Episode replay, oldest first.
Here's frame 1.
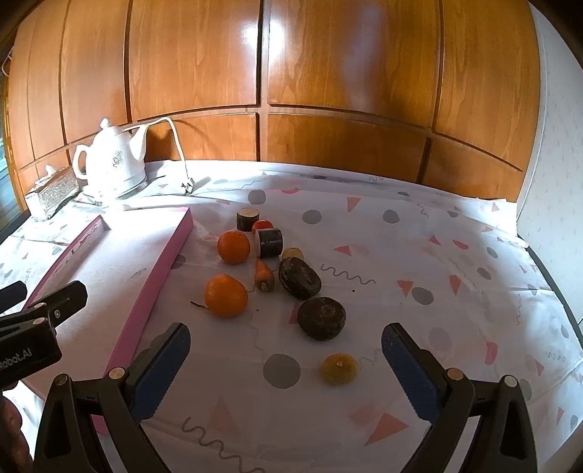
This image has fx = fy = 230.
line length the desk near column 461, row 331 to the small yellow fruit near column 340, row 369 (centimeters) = 16
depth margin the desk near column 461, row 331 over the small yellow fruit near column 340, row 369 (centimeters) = 5
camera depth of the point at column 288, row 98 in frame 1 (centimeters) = 44
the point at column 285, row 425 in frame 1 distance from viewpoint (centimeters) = 13
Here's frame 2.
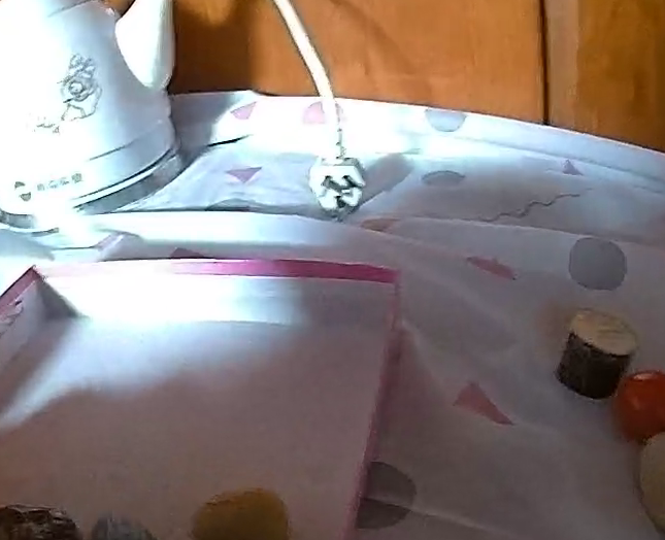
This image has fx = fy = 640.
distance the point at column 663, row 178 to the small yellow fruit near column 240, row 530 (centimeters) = 39
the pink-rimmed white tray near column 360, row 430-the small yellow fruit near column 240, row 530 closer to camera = small yellow fruit
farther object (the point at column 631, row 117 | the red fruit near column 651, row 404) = point at column 631, row 117
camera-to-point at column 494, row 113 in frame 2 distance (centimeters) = 47
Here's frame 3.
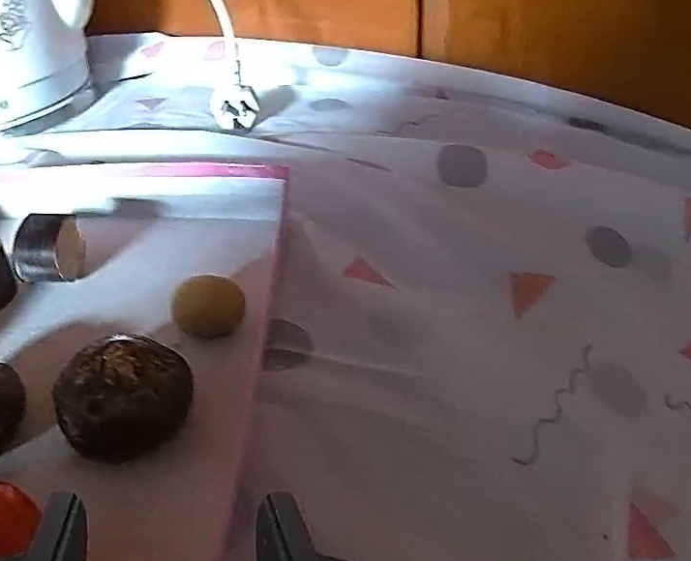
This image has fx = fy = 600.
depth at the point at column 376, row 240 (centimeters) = 30
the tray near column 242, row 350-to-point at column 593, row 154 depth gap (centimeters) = 19
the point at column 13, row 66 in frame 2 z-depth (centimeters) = 38
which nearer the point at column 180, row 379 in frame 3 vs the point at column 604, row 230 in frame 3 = point at column 180, row 379 in frame 3
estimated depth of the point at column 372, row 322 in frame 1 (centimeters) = 21
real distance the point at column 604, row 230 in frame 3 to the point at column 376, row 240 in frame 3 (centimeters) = 15
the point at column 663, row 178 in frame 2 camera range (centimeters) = 41
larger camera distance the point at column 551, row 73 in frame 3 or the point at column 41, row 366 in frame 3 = point at column 551, row 73 in frame 3
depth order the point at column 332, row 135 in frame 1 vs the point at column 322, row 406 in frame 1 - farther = point at column 332, row 135 in frame 1
